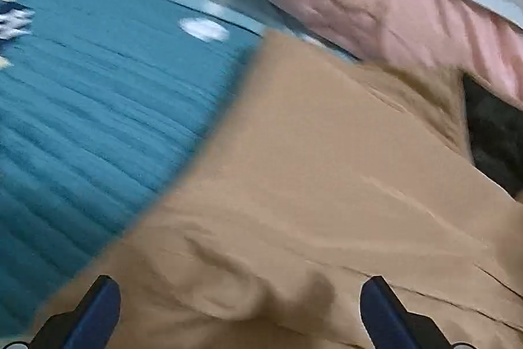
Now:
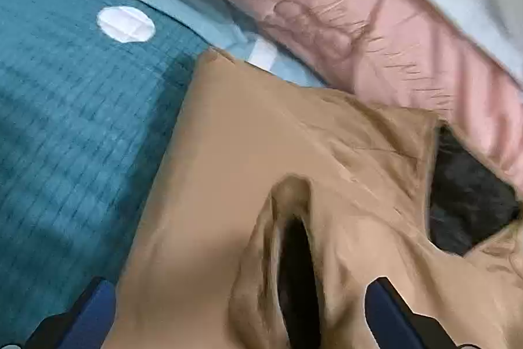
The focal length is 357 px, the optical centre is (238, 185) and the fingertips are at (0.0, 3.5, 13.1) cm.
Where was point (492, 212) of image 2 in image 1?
out of view
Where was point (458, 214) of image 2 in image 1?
[501, 156]
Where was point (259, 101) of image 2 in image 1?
[303, 66]
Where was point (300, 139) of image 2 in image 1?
[341, 94]
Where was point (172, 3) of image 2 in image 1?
[237, 16]
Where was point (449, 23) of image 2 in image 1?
out of view
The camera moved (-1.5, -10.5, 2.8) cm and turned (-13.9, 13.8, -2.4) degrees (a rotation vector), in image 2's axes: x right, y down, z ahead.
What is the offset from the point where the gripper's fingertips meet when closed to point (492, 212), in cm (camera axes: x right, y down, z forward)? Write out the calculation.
Same point in image 1: out of view, so can't triangulate
Depth ≈ 24.6 cm
Right of the camera ≈ 21.5 cm
Down from the camera ≈ 2.3 cm
From the fingertips = (right, down, depth) - fingertips = (21.5, 2.3, 24.6) - (0.0, 3.5, 13.1) = (21.5, -1.2, 11.5) cm
Would the fingertips close on that exact spot? no
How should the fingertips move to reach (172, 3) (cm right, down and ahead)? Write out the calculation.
Same point in image 1: (237, 16)
Lens distortion: noticeable, but triangulation still works here
Corrected for the turn = (237, 16) rotated by (13.9, -13.8, 2.4) degrees = (152, -117)
Shift in y = -117 - 3 = -120 px
Pixels from centre = -117 - 185 = -302 px
Depth = (focal length * move down - pixels from centre * move ahead) / shift = (357 * (-10.5) - (-302) * 2.8) / (-120) = (-3748.5 - (-845.6)) / (-120) = -2902.9 / (-120) = 24.2 cm
Right of the camera ≈ -5.0 cm
Down from the camera ≈ -13.7 cm
From the fingertips = (right, down, depth) - fingertips = (-5.0, -13.7, 24.2) - (0.0, 3.5, 13.1) = (-5.0, -17.2, 11.1) cm
Would the fingertips close on that exact spot? no
